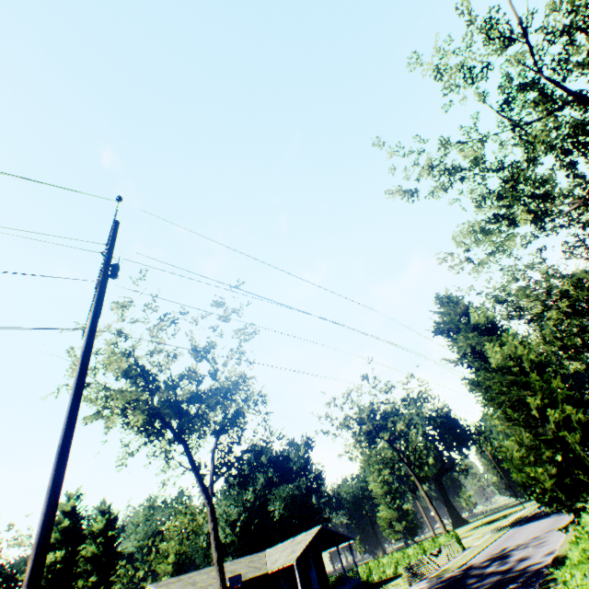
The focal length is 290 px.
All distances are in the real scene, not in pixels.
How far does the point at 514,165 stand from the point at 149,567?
368ft

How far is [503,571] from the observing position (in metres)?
18.5

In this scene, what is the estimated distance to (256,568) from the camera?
108ft

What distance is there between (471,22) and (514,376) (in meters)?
19.4

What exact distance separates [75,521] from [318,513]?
40.2 m

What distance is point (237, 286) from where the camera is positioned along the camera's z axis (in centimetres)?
2264

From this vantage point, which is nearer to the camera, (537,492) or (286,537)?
(537,492)

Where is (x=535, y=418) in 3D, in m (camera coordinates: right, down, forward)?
(14.56, 7.49, 17.81)

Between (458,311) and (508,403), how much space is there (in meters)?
6.97

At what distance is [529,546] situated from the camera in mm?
22734

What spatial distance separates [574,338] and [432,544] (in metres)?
31.0

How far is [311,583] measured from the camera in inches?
1410

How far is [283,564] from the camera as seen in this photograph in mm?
31094

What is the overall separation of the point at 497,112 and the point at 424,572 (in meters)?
36.7

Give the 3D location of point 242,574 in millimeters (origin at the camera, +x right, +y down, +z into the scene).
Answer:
(-5520, 29751, 31266)

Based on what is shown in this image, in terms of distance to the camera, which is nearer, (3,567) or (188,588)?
(188,588)

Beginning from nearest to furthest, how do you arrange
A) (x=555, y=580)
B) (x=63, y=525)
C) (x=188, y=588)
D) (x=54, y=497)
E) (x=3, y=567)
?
1. (x=54, y=497)
2. (x=555, y=580)
3. (x=188, y=588)
4. (x=63, y=525)
5. (x=3, y=567)

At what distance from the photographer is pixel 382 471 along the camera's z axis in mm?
61312

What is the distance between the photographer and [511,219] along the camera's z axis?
18.4m

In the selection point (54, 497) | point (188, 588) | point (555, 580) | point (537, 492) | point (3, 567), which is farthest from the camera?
point (3, 567)

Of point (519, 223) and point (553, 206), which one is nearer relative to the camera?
point (519, 223)

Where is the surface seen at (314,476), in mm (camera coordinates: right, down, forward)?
(3676, 33772, 54719)

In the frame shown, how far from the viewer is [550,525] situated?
28.3 metres
